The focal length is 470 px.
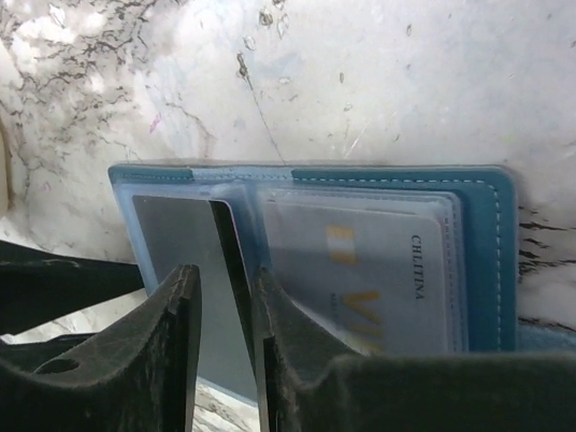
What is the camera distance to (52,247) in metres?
0.276

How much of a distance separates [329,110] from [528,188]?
0.051m

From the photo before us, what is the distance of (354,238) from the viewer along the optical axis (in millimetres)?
129

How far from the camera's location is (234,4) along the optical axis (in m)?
0.131

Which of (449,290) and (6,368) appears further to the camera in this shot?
(449,290)

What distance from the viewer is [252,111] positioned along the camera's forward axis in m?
0.142

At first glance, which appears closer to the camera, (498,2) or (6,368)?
(6,368)

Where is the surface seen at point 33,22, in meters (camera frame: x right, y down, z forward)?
(-0.111, -0.085, 0.193)

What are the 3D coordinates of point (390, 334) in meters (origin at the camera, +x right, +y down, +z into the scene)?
(0.029, 0.034, 0.136)

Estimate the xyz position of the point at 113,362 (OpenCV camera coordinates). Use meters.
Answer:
(-0.028, 0.023, 0.072)

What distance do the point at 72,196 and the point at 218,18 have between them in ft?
0.464

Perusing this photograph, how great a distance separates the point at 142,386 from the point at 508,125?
0.089 meters

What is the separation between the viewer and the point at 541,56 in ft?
0.314

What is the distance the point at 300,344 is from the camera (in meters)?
0.084

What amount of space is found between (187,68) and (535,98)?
3.97 inches

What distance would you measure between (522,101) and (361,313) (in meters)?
0.070

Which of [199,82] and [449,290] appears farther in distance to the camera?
[199,82]

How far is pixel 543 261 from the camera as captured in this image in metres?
0.111

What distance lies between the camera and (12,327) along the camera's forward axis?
0.196 meters

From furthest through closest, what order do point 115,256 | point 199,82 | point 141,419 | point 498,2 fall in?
point 115,256, point 199,82, point 498,2, point 141,419

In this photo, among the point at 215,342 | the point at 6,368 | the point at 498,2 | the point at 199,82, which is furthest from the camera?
the point at 215,342

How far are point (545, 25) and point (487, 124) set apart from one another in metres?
0.021

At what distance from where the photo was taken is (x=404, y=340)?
13.3cm
